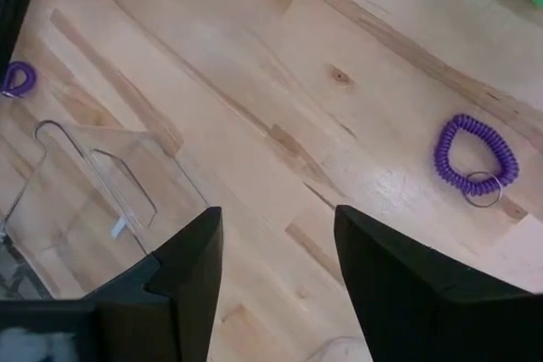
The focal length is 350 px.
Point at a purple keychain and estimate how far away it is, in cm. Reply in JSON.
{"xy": [13, 90], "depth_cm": 44.3}
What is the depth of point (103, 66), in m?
0.38
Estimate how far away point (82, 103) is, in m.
0.40
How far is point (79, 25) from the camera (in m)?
0.39
